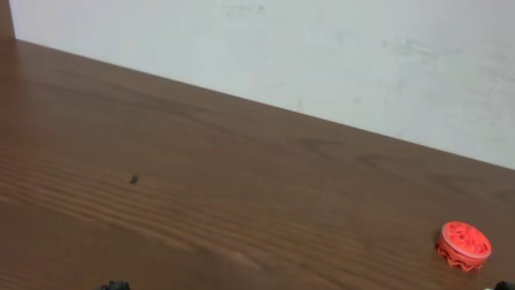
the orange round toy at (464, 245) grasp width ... 48 millimetres
